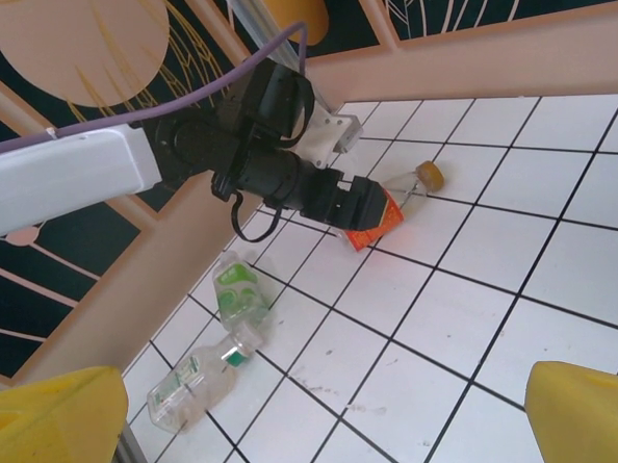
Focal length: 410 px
3D distance between the point at (47,76) and the green-labelled bottle at (238,291): 431 mm
the green-labelled bottle at (238,291) depth value: 569 mm
the point at (35,348) depth: 670 mm
less depth (the point at (336,378) vs the point at (95,118)): The point at (336,378)
camera-nearest of the point at (156,411) and the point at (139,117): The point at (139,117)
measured depth of the point at (372,228): 478 mm
